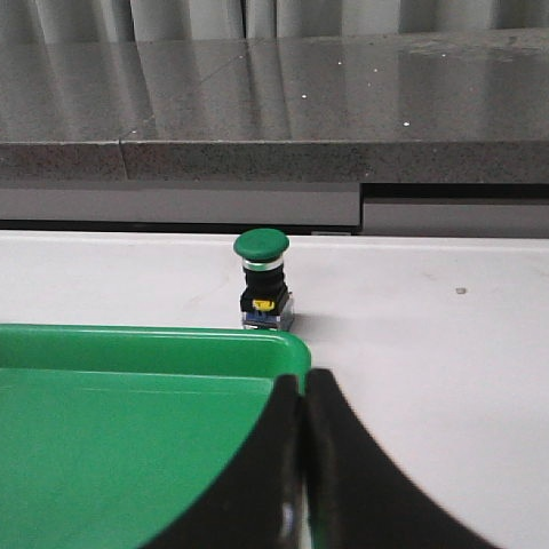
- Moving forward 40cm along where it's aimed, does the hand stay short of the green tray at 108,435?
A: No B: Yes
- A
- Give the horizontal offset in the image from the fingertips to the green tray at 108,435.
A: 11.9cm left B: 11.9cm right
- A
